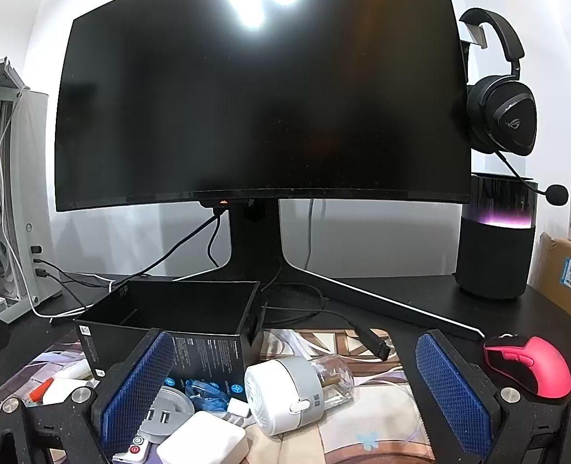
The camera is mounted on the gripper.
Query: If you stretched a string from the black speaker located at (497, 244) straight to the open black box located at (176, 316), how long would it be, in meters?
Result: 0.466 m
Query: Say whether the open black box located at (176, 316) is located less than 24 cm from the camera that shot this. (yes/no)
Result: no
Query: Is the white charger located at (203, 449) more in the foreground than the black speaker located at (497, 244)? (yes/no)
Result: yes
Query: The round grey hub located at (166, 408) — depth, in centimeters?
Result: 19.1 cm
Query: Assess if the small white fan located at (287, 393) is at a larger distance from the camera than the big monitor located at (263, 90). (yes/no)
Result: no
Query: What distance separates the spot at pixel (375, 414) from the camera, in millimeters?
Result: 206 mm
